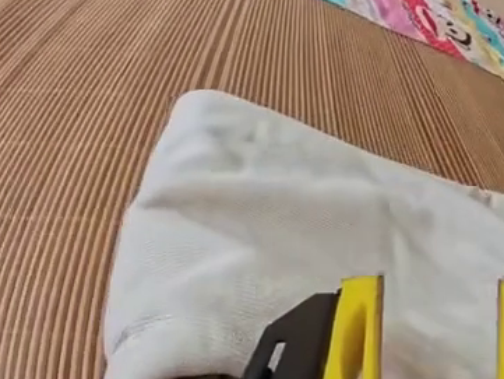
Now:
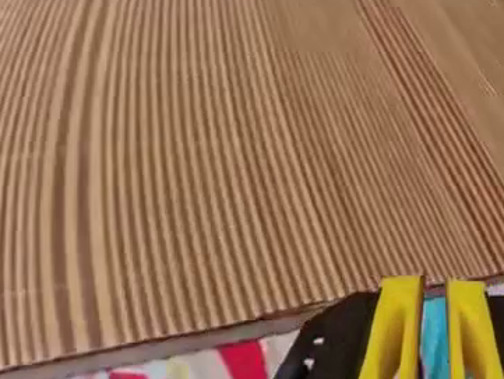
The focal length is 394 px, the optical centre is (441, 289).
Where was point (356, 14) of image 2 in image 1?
[420, 140]
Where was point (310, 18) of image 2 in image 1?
[381, 141]
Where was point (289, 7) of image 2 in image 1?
[364, 129]
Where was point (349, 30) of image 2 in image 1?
[414, 154]
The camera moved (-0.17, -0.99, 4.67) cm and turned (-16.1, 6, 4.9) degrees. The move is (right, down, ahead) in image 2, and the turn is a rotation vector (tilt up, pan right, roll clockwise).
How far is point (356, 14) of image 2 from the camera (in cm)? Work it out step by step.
Same point in image 1: (420, 140)
Lens distortion: too large to triangulate
Depth: about 46.3 cm
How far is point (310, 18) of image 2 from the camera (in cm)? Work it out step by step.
Same point in image 1: (381, 141)
Lens distortion: too large to triangulate
Depth: about 40.7 cm
